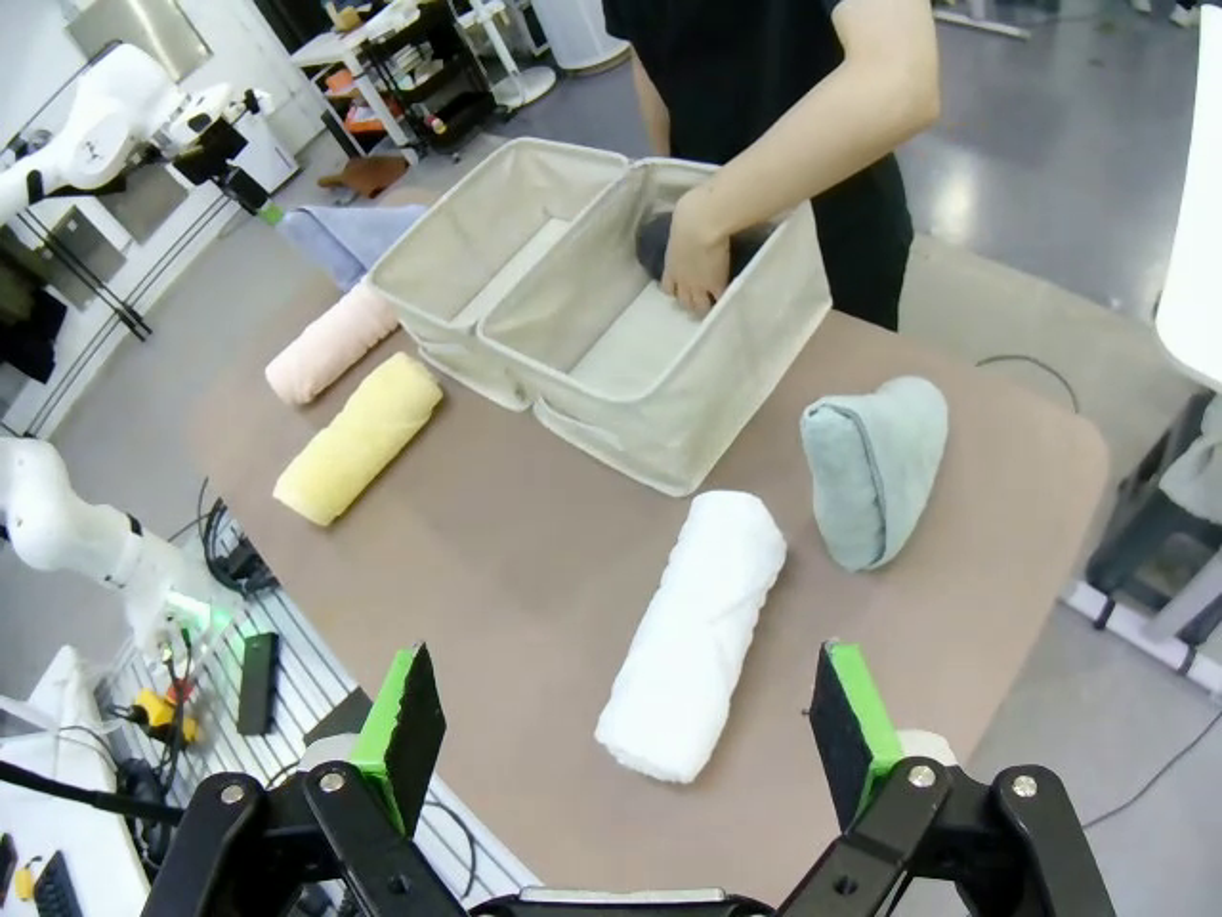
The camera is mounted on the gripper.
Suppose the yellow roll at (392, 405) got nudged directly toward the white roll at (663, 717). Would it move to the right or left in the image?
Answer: right
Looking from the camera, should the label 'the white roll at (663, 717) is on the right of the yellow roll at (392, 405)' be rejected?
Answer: no
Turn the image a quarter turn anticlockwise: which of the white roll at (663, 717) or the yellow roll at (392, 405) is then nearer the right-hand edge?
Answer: the white roll
